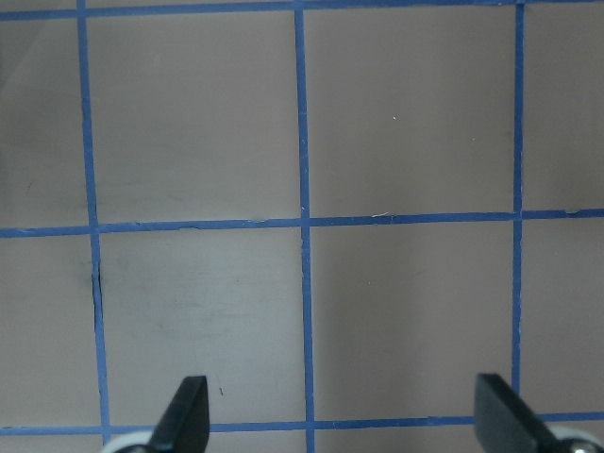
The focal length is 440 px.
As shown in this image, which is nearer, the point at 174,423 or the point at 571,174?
the point at 174,423

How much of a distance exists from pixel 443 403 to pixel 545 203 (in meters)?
0.258

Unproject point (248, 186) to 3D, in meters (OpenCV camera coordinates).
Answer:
(-0.065, -0.044, 0.492)

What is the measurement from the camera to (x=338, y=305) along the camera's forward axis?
501 mm

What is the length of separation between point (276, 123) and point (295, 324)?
0.752ft

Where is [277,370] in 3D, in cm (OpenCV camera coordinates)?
(-3.3, 16.8, 50.6)

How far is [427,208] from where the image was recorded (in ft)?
1.618

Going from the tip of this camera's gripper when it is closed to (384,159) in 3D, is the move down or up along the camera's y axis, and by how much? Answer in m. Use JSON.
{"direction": "up", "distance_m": 0.132}

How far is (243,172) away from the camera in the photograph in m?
0.491

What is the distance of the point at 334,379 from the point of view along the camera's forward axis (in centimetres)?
50.6

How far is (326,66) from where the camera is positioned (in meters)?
0.482

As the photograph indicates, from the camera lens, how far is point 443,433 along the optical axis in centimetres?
51.0

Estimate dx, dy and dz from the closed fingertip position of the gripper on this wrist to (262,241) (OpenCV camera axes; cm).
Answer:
(-6.1, -4.1, 33.6)

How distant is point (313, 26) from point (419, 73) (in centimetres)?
12.7

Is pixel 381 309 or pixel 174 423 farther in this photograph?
pixel 381 309

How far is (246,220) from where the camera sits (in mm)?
494

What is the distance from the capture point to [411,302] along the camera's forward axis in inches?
19.68

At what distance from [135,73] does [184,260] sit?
0.215 m

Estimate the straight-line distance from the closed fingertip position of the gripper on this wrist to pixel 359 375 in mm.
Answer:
367

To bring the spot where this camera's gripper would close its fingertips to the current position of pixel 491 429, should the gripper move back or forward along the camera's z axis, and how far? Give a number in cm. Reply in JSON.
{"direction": "back", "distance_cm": 2.8}

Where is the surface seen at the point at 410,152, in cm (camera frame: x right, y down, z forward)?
(11.6, -8.2, 48.9)

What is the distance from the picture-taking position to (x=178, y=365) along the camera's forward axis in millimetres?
506

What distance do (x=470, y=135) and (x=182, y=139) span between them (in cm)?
32.2

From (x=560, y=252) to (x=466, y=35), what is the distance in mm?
266

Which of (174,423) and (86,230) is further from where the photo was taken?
(86,230)
